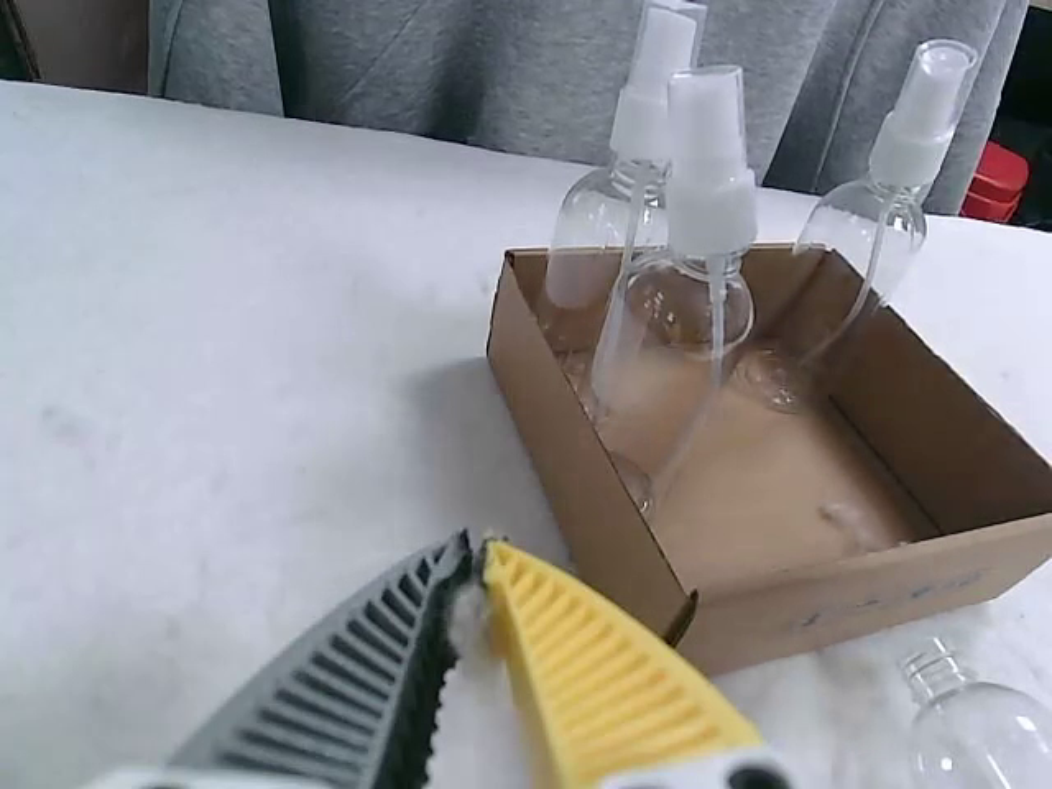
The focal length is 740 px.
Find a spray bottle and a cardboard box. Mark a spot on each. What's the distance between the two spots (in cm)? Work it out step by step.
Spray bottle: at (681, 303), depth ~ 21.0 cm
Cardboard box: at (753, 579), depth ~ 19.1 cm
Difference across the image ~ 7.5 cm
Depth difference = 21.0 - 19.1 = 1.9 cm
Total distance = sqrt(difference across the image**2 + depth difference**2) = sqrt(7.5**2 + 1.9**2) = 7.7 cm
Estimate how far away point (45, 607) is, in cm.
20.6
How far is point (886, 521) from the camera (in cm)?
29.4
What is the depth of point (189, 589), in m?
0.219
